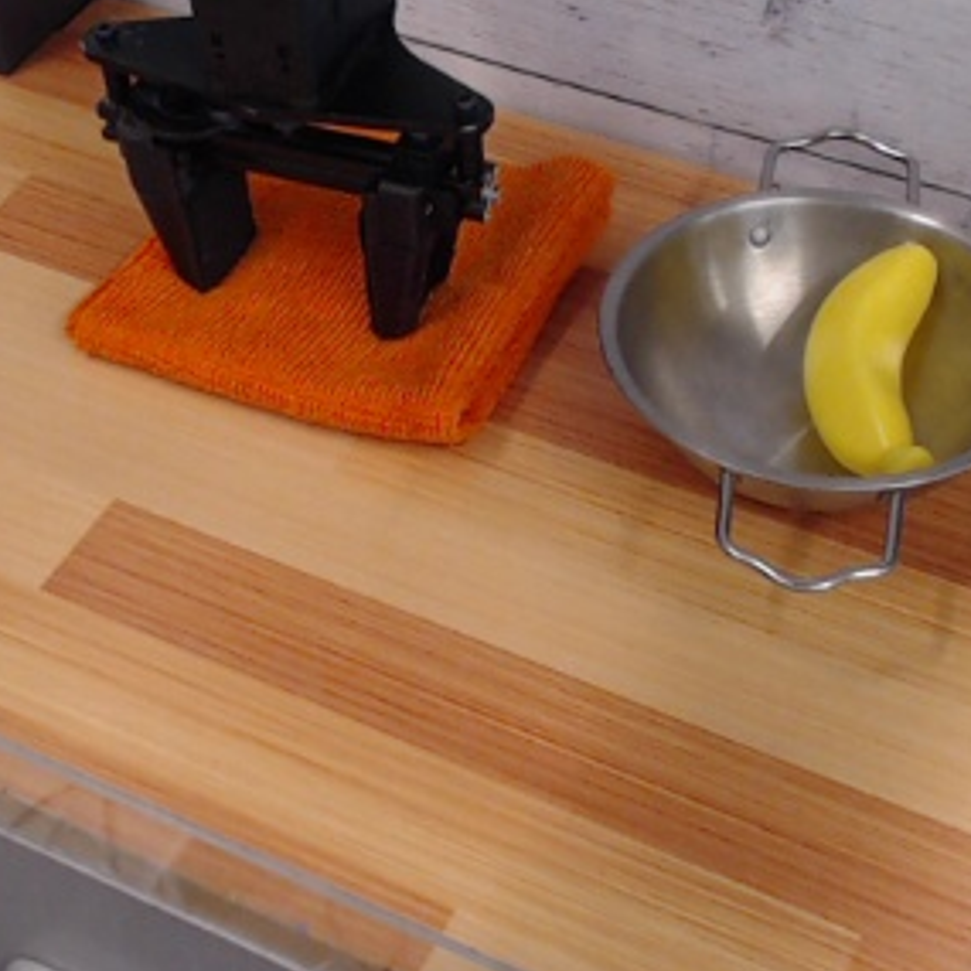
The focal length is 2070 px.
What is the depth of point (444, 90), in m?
0.461
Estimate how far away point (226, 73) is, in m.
0.466
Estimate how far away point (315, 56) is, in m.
0.457
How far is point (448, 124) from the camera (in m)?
0.453
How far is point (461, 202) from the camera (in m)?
0.470
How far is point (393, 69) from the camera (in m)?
0.468
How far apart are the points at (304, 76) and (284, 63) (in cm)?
0.5
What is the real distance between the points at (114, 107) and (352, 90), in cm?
6.9
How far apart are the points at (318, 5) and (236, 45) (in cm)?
2.1
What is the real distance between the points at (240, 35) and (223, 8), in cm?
0.7
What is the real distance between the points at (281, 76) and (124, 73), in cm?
5.4
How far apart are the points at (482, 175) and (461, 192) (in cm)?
0.6
